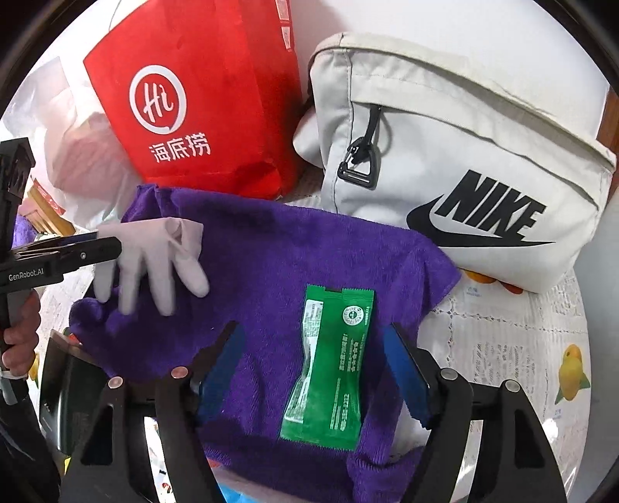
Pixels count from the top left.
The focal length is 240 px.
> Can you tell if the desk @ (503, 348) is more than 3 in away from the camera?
Yes.
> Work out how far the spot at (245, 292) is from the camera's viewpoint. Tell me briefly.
Roughly 8.0 in.
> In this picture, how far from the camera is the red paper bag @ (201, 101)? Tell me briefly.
6.4 in from the camera.
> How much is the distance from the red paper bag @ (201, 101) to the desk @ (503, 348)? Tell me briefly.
It's about 13.8 in.
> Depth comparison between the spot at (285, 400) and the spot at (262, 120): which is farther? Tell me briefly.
The spot at (262, 120) is the more distant one.
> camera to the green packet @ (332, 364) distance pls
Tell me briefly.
I'd say 6.4 in.
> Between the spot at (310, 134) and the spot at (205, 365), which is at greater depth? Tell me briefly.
The farther one is the spot at (310, 134).
